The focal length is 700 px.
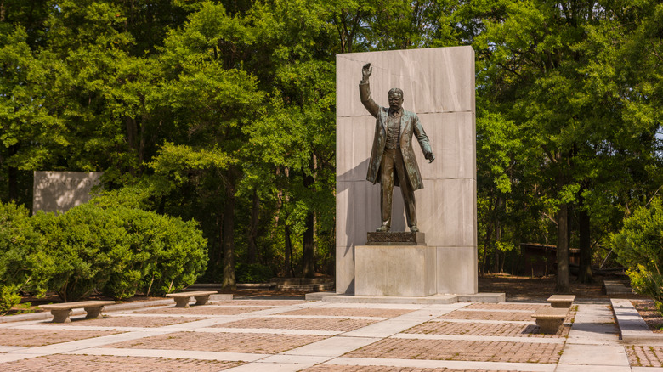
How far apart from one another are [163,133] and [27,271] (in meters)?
17.5

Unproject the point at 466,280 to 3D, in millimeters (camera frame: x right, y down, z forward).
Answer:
(3454, 2430, 17938)

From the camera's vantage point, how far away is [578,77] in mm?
25766

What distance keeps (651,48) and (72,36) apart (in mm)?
22458

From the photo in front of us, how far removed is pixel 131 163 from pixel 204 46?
5.79 m

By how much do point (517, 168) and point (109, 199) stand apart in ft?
58.7

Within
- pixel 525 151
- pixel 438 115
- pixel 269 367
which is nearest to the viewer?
pixel 269 367

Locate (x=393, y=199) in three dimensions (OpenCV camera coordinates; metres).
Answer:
(1.63, 0.34, 18.30)

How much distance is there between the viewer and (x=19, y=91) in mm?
27422

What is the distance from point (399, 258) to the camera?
16531 mm

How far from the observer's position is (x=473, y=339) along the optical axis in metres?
10.1

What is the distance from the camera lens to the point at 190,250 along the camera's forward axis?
20.3 meters

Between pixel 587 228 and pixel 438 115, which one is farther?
pixel 587 228

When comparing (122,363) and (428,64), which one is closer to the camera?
(122,363)

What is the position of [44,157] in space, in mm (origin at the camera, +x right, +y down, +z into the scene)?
(-11724, -1164, 28594)

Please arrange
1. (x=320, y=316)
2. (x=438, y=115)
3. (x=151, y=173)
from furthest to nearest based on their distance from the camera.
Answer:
(x=151, y=173), (x=438, y=115), (x=320, y=316)

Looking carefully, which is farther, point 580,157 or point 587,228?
point 587,228

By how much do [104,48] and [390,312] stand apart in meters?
20.2

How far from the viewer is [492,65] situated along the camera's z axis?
2722 centimetres

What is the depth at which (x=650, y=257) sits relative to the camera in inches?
440

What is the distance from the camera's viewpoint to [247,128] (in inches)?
1036

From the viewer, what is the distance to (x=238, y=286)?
32250mm

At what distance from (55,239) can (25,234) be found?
141 cm
